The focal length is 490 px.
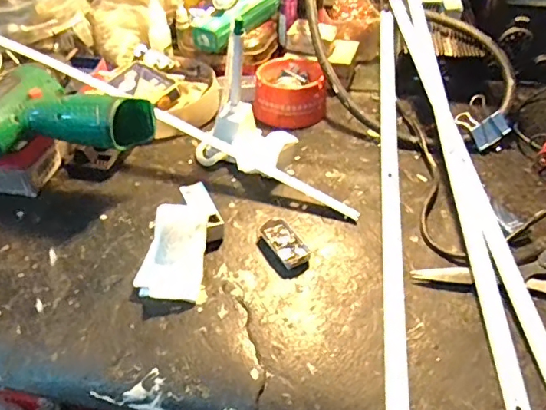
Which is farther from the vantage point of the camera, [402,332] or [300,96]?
[300,96]

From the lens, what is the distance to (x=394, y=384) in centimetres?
32.9

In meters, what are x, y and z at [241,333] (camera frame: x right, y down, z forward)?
(-0.023, 0.092, 0.355)

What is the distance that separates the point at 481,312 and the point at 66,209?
1.195 ft

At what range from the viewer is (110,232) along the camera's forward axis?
1.412ft

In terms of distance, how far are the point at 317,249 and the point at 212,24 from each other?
0.304 m

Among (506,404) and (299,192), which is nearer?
(506,404)

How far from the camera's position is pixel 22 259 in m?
0.410

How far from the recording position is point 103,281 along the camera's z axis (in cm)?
39.1

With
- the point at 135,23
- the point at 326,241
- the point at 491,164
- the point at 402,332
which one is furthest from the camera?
the point at 135,23

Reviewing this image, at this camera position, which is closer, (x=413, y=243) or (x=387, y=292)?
(x=387, y=292)

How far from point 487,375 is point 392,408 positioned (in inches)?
2.83

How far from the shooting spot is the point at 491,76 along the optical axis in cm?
63.4

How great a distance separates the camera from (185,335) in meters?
0.354

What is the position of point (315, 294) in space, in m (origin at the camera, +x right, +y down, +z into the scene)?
(0.033, 0.070, 0.385)

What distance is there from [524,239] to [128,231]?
0.345m

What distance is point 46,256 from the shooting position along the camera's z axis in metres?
0.412

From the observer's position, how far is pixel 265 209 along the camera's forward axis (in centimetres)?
45.3

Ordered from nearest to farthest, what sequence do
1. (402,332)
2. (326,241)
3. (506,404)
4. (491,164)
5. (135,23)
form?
(506,404), (402,332), (326,241), (491,164), (135,23)

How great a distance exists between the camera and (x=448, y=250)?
16.51 inches

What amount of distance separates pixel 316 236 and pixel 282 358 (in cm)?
12.3

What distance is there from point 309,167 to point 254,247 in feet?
0.421

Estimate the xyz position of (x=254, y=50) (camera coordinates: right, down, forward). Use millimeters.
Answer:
(-22, -191, 609)
